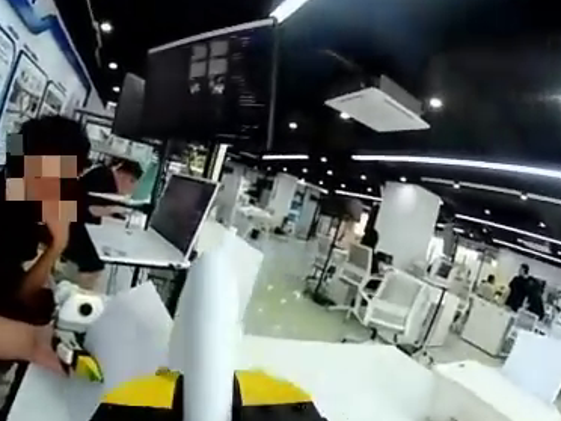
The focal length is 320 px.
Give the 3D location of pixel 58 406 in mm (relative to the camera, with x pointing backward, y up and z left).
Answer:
(-313, -292, 308)

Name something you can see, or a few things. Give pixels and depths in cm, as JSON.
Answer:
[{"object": "papers", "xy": [207, 314], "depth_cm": 10.6}, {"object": "laptop", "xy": [181, 213], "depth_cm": 95.6}, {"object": "table", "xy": [386, 393], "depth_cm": 74.0}]

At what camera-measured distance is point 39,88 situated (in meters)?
2.476

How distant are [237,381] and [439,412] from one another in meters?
0.797

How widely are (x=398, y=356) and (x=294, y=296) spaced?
3.447 meters

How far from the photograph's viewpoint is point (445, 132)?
379.8 cm

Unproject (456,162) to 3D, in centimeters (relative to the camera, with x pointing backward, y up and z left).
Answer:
(-417.4, 72.4, -265.3)

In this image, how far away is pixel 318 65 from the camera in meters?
3.332

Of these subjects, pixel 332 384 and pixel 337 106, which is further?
pixel 337 106

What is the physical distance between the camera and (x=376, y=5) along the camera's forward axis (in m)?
2.088

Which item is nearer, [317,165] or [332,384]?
[332,384]

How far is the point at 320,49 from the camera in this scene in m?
2.995

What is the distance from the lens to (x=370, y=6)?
2.130m

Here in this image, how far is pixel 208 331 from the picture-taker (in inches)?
3.93

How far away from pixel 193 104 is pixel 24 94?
2558 millimetres

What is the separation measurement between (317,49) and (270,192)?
310.7 centimetres

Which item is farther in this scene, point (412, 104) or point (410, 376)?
point (412, 104)

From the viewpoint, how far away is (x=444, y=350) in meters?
3.682
